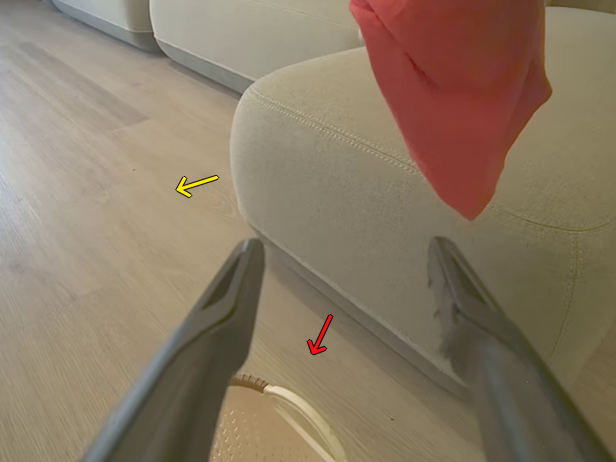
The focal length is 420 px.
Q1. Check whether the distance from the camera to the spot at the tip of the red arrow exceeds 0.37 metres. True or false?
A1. true

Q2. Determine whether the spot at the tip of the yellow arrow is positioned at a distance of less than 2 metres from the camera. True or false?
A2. true

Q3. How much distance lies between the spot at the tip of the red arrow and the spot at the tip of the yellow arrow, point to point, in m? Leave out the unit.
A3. 0.546

